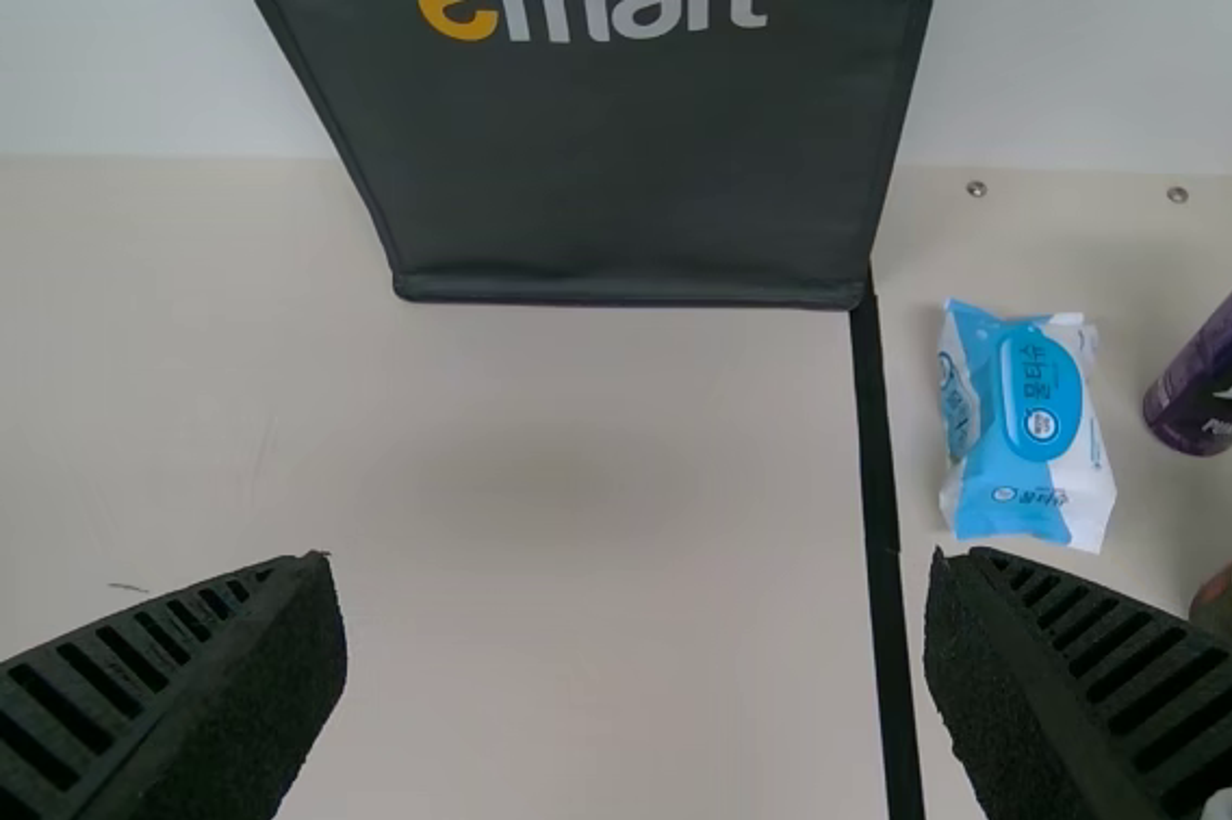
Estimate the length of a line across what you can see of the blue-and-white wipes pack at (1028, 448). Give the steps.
Actual size ≈ 12.4 cm
Edges: (1028, 317), (1028, 534)
Apparent size = 534 − 317 = 217 px
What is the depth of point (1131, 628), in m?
0.091
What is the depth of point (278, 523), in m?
0.477
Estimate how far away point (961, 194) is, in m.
0.590
